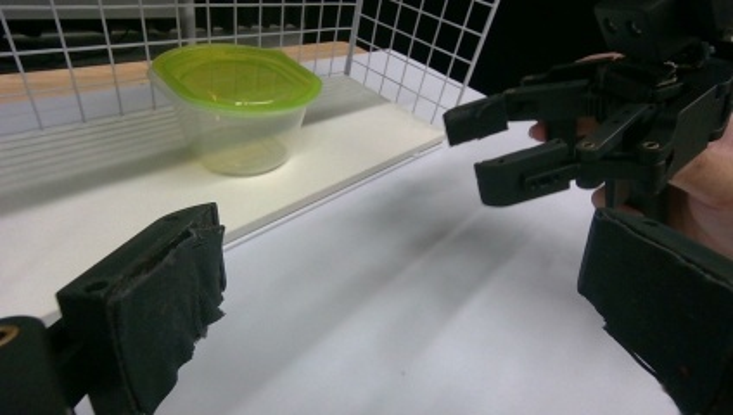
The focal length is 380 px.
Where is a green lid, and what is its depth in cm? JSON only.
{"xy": [234, 104], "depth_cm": 22.3}
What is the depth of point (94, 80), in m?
0.370
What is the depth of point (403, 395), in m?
0.191
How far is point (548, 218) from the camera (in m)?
0.345
